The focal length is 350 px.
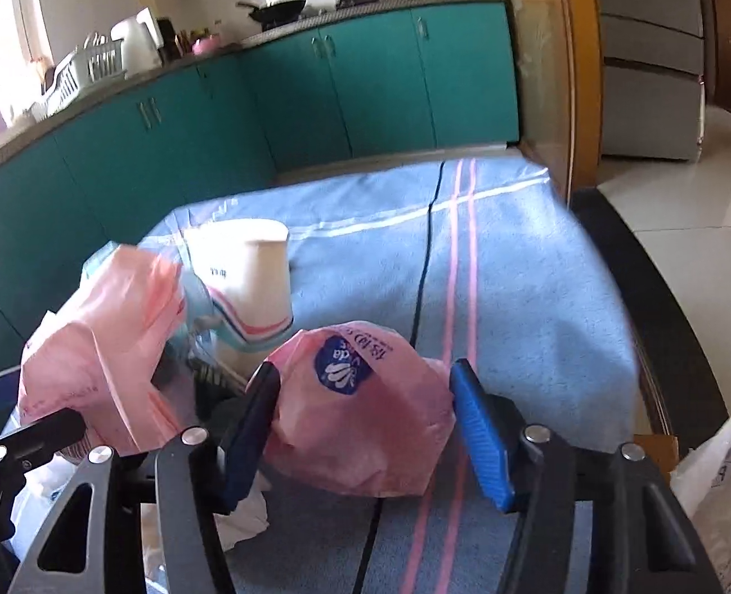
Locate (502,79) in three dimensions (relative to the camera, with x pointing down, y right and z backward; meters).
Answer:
(-0.989, 0.632, -1.271)

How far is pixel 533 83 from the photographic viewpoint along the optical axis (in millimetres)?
1087

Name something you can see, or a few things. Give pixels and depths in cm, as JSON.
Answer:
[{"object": "blue logo", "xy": [341, 366], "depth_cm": 10.2}, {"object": "white paper cup", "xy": [255, 281], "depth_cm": 17.0}]

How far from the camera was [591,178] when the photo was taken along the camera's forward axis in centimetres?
109.4

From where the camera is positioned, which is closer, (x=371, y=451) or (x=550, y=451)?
(x=550, y=451)

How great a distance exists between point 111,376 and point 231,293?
10.2 centimetres

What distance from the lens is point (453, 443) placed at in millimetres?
154

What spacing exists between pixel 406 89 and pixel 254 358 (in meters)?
1.566

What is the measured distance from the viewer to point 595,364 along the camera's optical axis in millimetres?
160

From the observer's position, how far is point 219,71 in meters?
1.186

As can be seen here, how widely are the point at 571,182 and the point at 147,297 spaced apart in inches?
48.58

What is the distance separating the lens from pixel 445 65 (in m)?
1.274

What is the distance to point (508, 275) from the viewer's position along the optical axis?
0.216 meters

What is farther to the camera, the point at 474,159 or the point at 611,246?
the point at 611,246

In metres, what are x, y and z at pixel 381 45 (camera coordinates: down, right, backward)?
(-1.111, 0.068, -1.242)

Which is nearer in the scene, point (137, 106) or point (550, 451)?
point (550, 451)

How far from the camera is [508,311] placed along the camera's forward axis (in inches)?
7.95

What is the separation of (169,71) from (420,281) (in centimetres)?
126.5
